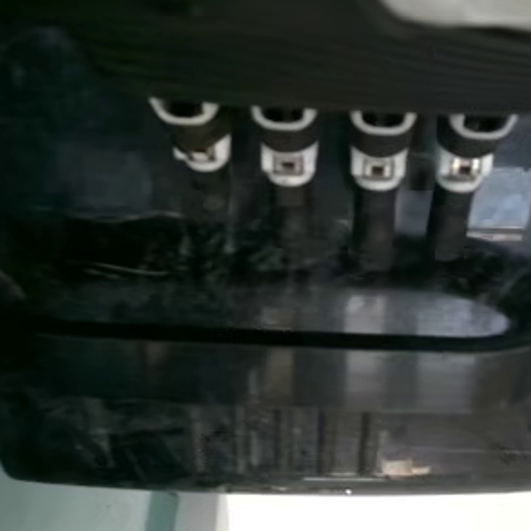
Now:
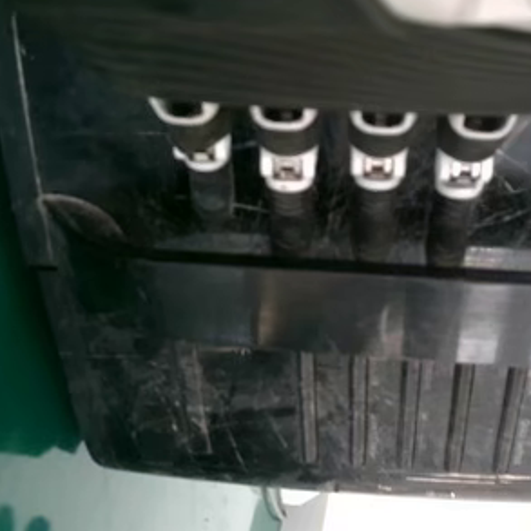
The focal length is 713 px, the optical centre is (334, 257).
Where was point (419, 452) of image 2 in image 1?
[294, 460]
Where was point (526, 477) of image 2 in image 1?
[387, 476]
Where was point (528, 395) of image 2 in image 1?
[384, 413]
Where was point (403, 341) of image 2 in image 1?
[271, 388]
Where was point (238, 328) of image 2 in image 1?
[130, 382]
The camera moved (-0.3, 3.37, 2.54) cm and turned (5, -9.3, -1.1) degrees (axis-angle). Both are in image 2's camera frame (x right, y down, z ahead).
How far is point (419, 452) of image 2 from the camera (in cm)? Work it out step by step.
In image 1: (294, 460)
Lens distortion: too large to triangulate
Estimated depth: about 21.6 cm
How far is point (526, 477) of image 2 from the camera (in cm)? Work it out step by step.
In image 1: (387, 476)
Lens distortion: too large to triangulate
Estimated depth: about 21.8 cm
